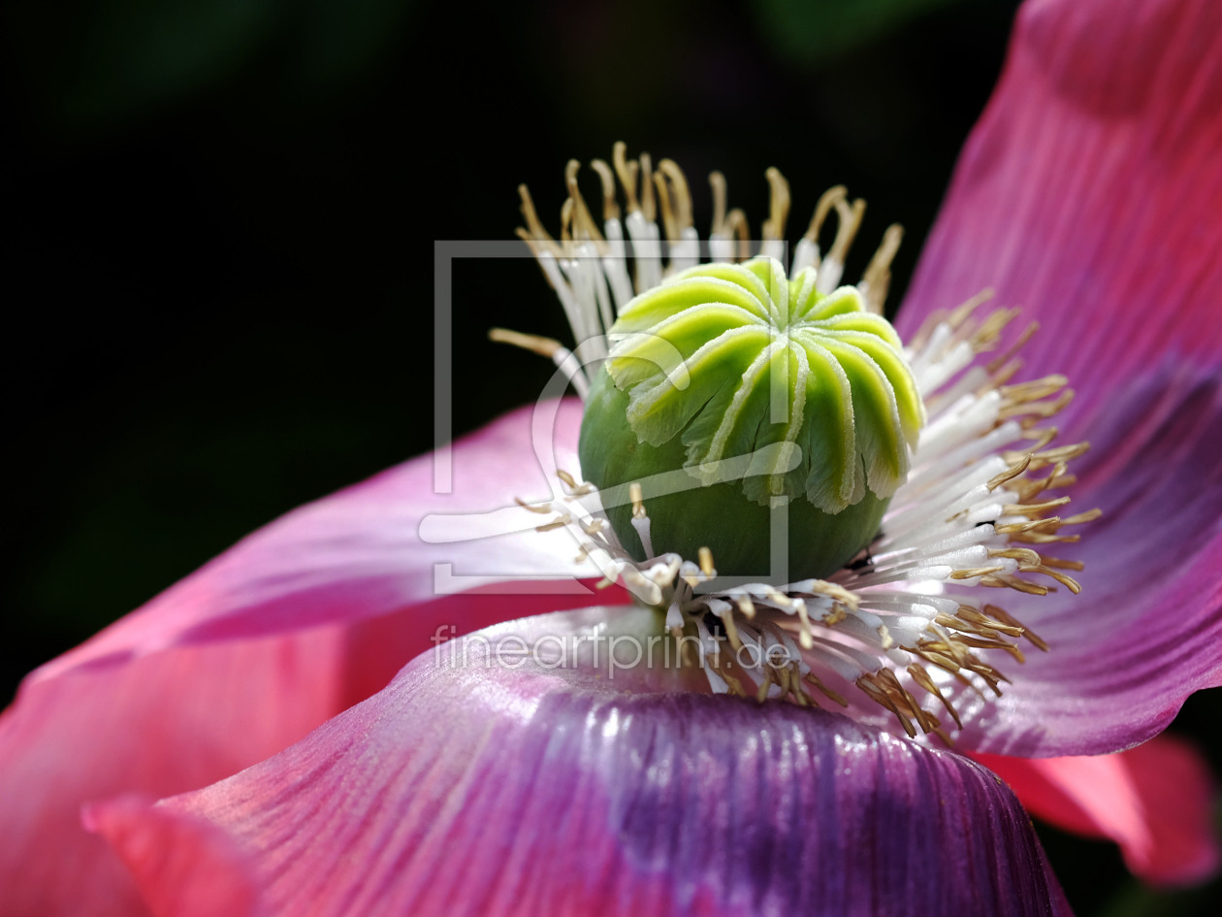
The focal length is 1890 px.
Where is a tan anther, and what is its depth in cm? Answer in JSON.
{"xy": [882, 269], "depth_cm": 12.1}
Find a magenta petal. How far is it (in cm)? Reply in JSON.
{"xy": [366, 550], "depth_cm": 11.2}
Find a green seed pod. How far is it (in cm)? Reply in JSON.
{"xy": [751, 418], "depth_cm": 9.9}
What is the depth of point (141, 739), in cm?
11.4
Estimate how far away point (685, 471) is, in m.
0.100
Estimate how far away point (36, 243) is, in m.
0.144
